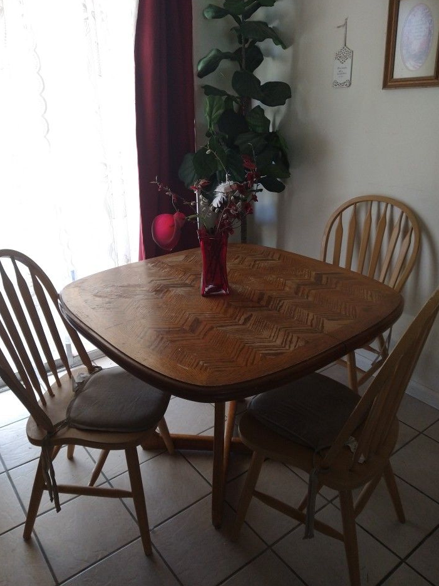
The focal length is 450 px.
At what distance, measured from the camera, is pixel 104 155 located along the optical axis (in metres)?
2.33

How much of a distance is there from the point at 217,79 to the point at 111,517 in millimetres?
2400

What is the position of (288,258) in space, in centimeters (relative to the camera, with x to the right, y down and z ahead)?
(30, -15, 194)

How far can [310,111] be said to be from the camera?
2.43m

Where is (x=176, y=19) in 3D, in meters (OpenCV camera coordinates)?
(-0.23, -1.46, 2.38)

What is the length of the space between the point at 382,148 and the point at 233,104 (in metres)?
1.02

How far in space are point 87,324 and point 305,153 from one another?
1.68 m

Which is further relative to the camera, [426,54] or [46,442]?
[426,54]

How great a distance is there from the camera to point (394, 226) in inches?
84.8

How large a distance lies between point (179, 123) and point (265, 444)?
192 cm

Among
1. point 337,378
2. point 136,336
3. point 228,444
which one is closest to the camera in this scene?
point 136,336

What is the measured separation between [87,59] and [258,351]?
5.76 feet

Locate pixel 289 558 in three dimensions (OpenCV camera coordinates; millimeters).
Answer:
(230, 872, 1489)

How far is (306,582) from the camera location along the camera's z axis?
141cm

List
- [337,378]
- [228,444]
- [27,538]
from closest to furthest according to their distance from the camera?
[27,538], [228,444], [337,378]

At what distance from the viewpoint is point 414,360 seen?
45.6 inches

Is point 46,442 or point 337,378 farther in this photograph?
point 337,378

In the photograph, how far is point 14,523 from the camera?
165 cm

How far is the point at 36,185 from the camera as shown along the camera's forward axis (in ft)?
7.25

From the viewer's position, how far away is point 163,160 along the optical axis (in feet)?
8.39

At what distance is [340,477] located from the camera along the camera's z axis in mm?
1214

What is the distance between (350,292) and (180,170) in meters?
1.37

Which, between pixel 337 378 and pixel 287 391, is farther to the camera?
pixel 337 378
